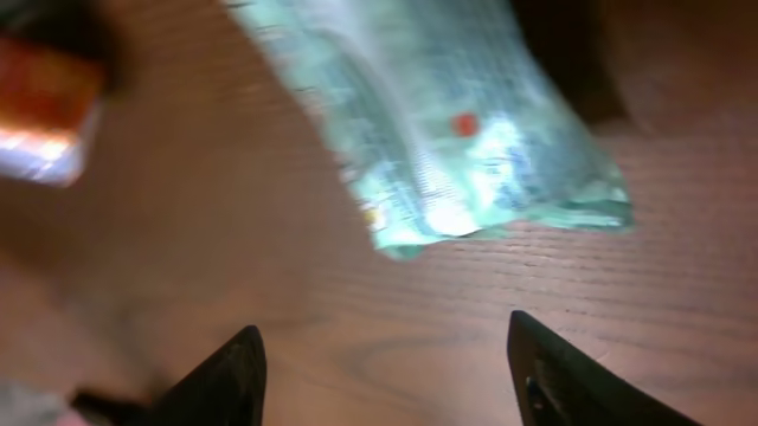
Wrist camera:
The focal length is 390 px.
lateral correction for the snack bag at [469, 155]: Right.
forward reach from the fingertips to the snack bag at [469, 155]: 2.5 centimetres.
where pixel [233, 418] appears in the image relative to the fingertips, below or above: Below.
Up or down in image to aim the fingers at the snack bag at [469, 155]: Up.
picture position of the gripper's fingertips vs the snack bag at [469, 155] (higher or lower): Lower.
